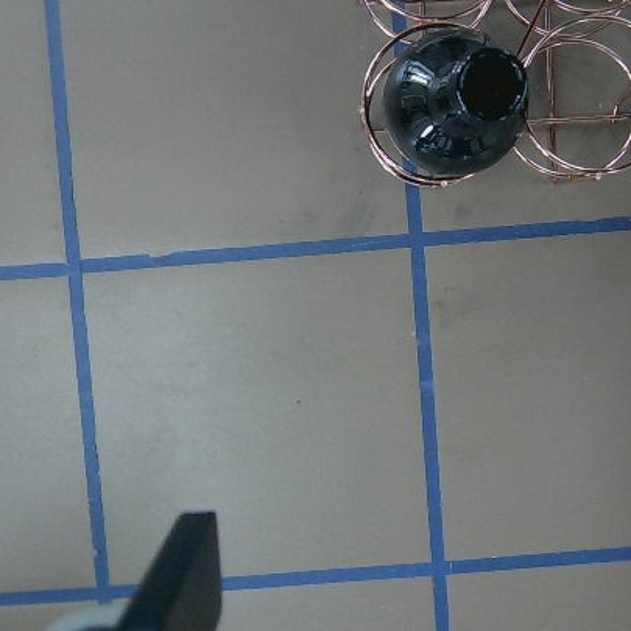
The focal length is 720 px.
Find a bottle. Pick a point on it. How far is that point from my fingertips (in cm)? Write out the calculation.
Where the fingertips would meet: at (433, 518), depth: about 16.0 cm
Bottle: at (458, 89), depth: about 25.8 cm
Forward = object depth - fingertip depth = 25.8 - 16.0 = 9.8 cm
Right of the fingertips: about 1.6 cm
Down from the fingertips: about -11.7 cm
Straight-line distance = sqrt(forward^2 + right^2 + down^2) = sqrt(9.8^2 + 1.6^2 + (-11.7)^2) = 15.3 cm
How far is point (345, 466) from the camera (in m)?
0.524
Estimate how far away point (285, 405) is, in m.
0.522
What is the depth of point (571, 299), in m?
0.518
